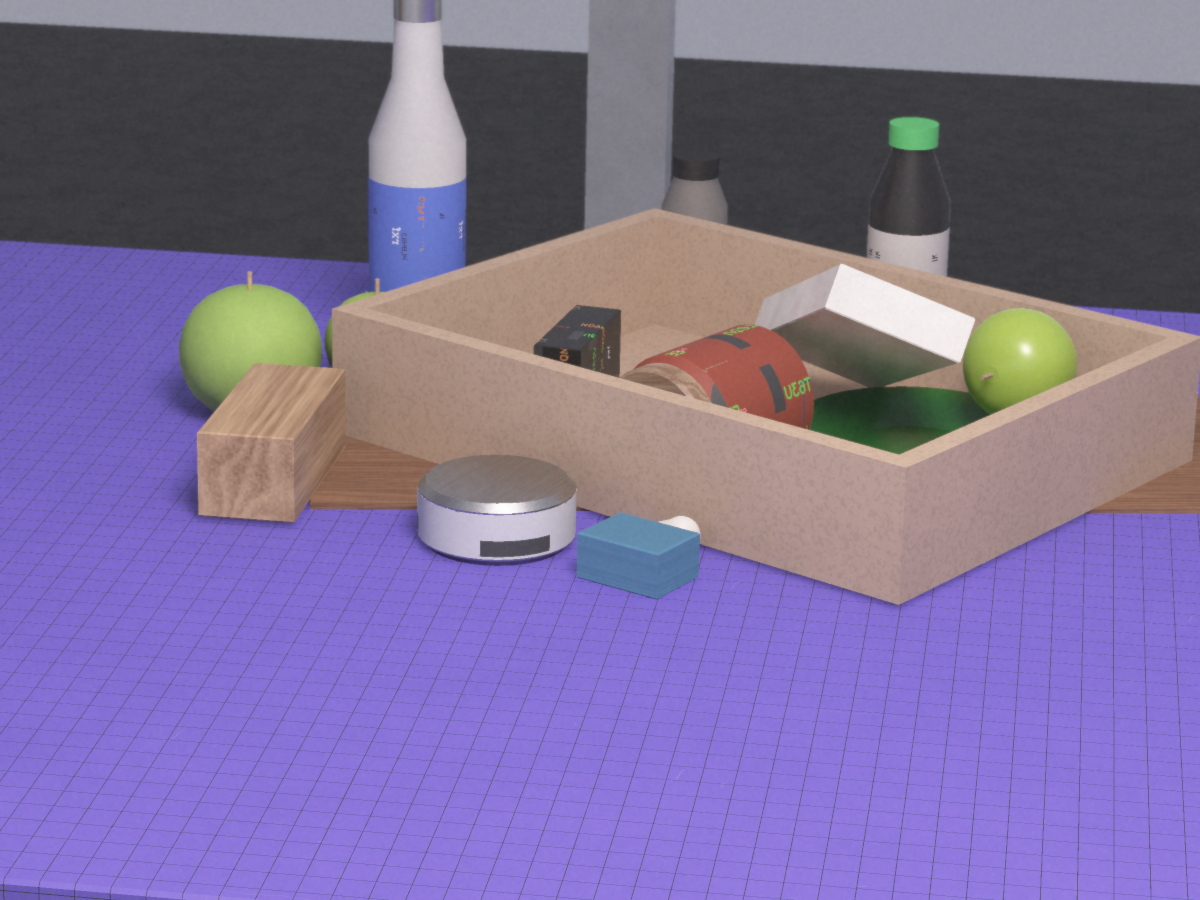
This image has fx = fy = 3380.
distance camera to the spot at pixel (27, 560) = 1.78m.
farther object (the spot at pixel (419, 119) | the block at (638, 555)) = The spot at pixel (419, 119).
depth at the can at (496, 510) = 1.77m.
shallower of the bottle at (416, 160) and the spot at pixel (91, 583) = The spot at pixel (91, 583).
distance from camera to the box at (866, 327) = 1.86m.
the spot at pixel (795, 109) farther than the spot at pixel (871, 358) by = 4.22m.
